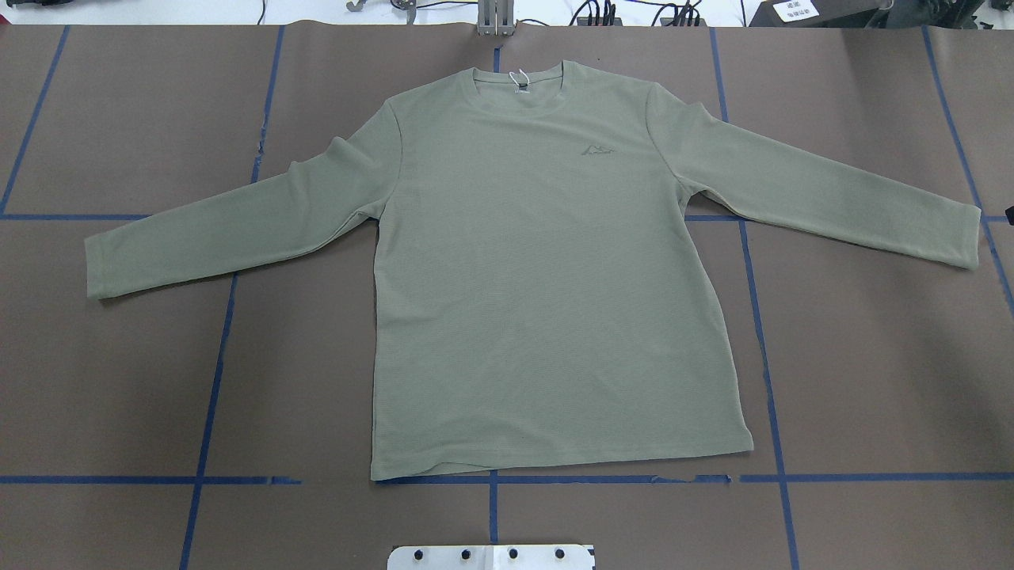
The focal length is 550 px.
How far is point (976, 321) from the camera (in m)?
0.850
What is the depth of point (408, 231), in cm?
88.8
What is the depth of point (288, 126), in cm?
95.3
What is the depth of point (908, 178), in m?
0.935
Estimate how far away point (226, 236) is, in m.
0.879
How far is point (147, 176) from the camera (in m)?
0.922
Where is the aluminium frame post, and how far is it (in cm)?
(494, 17), 99.2 cm
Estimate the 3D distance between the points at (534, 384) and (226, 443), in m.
0.435
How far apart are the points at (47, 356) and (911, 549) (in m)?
1.232
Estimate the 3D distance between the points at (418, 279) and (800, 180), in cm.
65.4
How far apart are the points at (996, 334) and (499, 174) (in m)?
0.802
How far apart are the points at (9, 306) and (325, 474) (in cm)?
55.1
